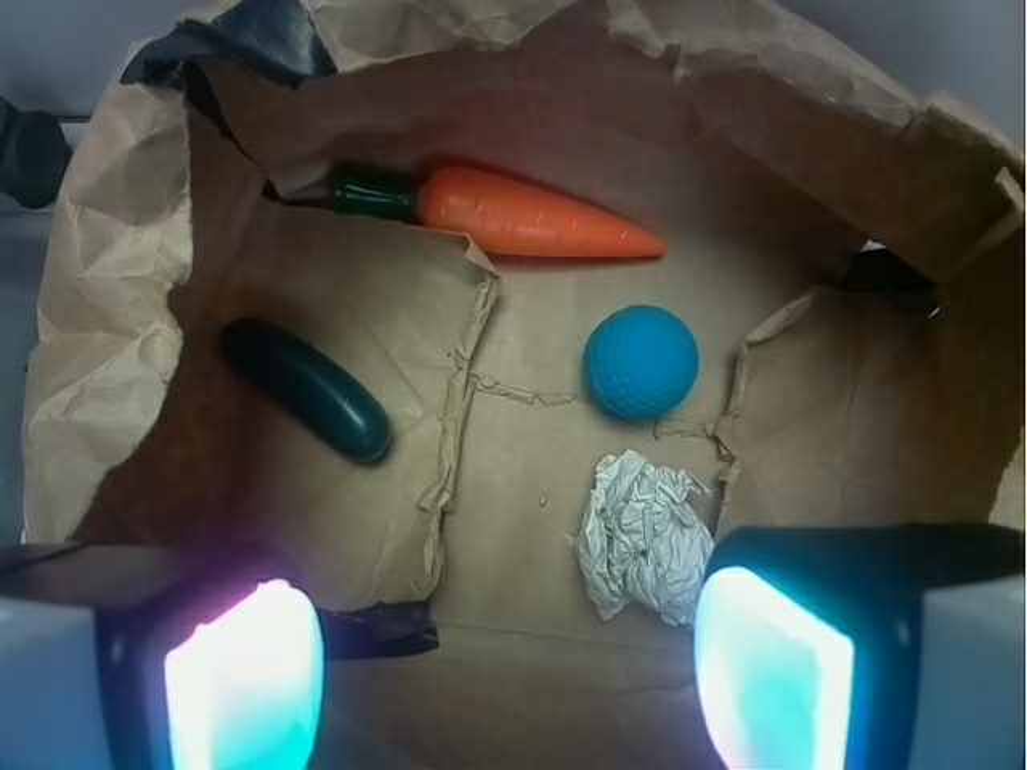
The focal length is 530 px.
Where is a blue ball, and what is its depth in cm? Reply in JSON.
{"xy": [641, 363], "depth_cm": 17.4}
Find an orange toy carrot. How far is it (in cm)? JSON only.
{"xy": [536, 214], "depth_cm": 19.3}
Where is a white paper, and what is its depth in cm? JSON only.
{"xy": [647, 534], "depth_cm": 16.8}
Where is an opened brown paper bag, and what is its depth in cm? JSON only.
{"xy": [111, 321], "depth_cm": 10.1}
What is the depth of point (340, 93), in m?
0.153
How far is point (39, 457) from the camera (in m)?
0.087
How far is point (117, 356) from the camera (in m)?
0.098
